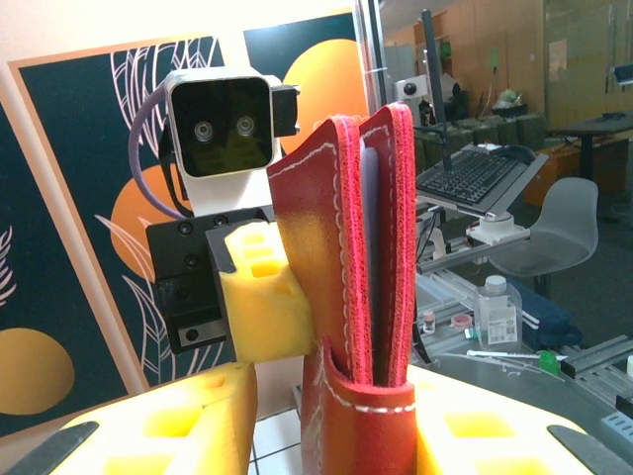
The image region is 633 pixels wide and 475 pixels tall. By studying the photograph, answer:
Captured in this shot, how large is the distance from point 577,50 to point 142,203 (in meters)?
4.188

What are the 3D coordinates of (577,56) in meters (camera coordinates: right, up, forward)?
(2.370, 1.649, 3.496)

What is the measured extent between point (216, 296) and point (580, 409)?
0.753 m

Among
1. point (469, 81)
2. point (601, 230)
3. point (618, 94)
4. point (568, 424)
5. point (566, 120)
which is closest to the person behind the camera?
point (568, 424)

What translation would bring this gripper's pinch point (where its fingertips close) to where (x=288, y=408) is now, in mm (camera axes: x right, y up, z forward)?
(-59, -334, 758)

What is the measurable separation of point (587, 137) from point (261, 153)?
376.7cm

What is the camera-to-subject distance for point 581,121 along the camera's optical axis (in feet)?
11.238

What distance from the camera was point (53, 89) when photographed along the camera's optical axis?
611mm

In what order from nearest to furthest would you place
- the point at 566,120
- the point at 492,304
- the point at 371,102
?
1. the point at 371,102
2. the point at 492,304
3. the point at 566,120

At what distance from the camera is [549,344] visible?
79.4 cm

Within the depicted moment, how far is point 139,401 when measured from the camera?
7.1cm

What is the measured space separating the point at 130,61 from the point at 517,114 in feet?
14.008

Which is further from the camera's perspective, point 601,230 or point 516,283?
point 601,230

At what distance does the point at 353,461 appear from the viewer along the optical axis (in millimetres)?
71

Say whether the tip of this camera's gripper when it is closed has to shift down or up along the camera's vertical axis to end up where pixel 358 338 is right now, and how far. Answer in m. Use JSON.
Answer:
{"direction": "up", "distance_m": 0.017}

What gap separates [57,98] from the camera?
616 mm

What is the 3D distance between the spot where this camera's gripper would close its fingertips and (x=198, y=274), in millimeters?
107

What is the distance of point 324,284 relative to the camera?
0.083 m

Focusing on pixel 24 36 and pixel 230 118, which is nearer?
pixel 230 118

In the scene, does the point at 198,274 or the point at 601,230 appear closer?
the point at 198,274

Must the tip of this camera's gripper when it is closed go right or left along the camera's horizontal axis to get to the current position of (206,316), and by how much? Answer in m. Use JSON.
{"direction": "left", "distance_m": 0.055}

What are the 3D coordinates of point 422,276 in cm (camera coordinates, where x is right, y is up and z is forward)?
(34.5, -11.7, 124.6)

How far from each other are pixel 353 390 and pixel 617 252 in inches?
133.86

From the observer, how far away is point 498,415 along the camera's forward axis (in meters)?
0.069

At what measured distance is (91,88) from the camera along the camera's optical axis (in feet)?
2.050

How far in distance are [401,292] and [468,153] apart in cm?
95.1

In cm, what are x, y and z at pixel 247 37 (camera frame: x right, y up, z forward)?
(-11.5, 34.8, 66.8)
